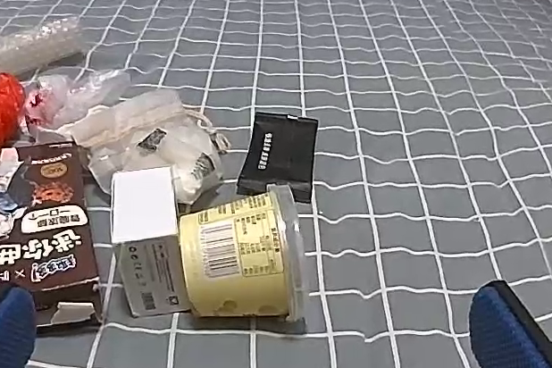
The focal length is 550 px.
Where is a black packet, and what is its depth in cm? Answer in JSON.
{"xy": [278, 154], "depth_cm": 47.5}
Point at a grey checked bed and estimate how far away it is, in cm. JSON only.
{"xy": [513, 138], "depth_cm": 51.7}
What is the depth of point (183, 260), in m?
0.311
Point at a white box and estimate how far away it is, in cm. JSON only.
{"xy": [146, 237], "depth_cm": 30.7}
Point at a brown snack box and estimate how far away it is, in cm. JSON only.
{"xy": [30, 246], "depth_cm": 32.3}
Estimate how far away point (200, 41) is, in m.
0.664
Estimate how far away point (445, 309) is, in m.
0.356
